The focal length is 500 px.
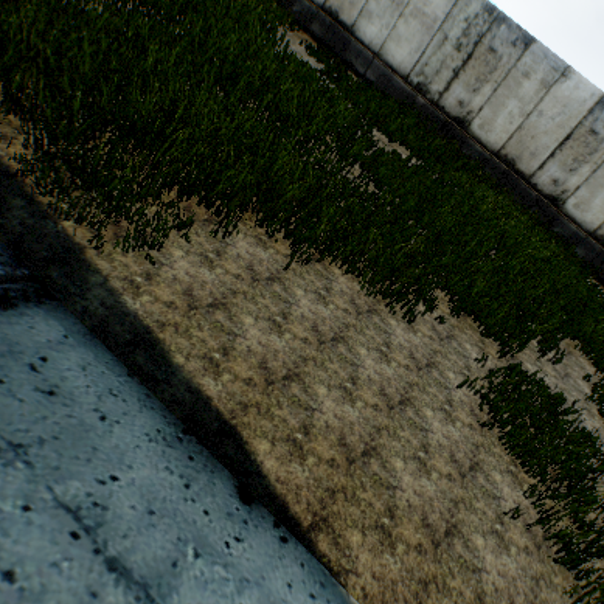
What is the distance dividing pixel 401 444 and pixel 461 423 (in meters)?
1.17

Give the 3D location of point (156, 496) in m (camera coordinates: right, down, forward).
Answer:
(-0.87, 1.17, 3.01)

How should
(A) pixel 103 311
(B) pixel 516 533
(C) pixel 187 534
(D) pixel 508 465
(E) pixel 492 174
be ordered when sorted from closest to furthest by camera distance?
(C) pixel 187 534 < (A) pixel 103 311 < (B) pixel 516 533 < (D) pixel 508 465 < (E) pixel 492 174

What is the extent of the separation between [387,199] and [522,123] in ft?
27.2

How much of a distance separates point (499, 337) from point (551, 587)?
379 cm

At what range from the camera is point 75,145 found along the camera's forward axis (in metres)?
5.08

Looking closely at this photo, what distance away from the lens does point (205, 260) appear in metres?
5.29

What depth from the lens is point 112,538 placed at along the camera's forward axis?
2609 mm

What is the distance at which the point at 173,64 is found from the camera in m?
7.83

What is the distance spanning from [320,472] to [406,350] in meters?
2.47

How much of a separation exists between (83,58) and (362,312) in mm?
4527

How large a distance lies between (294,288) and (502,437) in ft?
9.89

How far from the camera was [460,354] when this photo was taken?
6707mm

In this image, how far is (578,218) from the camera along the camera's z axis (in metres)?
14.2

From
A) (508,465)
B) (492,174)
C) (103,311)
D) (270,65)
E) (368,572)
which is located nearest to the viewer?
(368,572)

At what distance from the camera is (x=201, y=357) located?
4.28m

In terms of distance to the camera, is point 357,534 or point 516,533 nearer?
point 357,534

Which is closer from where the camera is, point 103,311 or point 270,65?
point 103,311

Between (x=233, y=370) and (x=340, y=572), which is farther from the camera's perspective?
(x=233, y=370)

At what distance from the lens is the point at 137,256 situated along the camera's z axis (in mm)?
4793

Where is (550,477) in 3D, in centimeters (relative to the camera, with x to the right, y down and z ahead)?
(282, 199, 534)

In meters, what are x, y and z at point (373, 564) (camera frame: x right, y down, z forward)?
(0.55, 1.99, 3.64)

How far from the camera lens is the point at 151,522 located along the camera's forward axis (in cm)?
284
